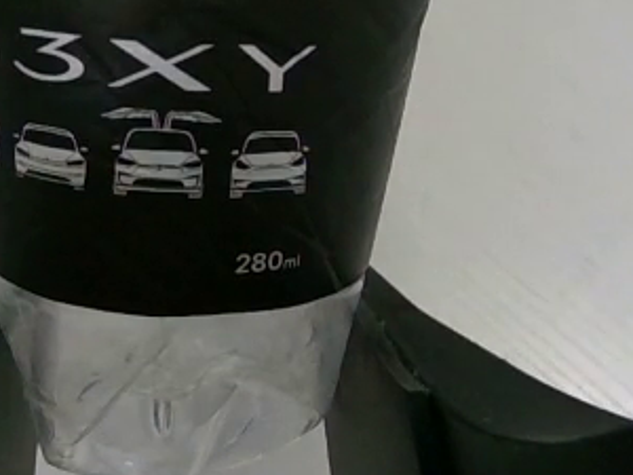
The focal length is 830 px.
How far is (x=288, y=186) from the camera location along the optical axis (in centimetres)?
9.7

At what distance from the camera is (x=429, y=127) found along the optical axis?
320mm

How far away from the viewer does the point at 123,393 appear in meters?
0.101

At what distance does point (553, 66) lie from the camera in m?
0.318

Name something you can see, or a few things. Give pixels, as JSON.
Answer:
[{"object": "clear plastic bottle", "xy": [184, 112]}]

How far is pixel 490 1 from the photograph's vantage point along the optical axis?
12.89 inches

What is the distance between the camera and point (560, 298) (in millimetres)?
299

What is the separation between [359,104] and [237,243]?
22 millimetres

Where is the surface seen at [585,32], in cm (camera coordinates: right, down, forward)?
(10.0, -7.7, 31.9)

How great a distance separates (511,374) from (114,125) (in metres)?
0.050

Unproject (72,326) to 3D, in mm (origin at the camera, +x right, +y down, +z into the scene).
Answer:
(-29, 11, 98)

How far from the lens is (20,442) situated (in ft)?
0.372

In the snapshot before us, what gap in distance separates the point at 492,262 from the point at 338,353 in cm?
19.9

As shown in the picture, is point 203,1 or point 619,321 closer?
point 203,1

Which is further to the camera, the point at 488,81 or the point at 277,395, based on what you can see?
the point at 488,81

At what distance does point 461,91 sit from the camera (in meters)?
0.321

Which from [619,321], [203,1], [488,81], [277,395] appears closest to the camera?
[203,1]

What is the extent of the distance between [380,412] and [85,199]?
4.0 centimetres
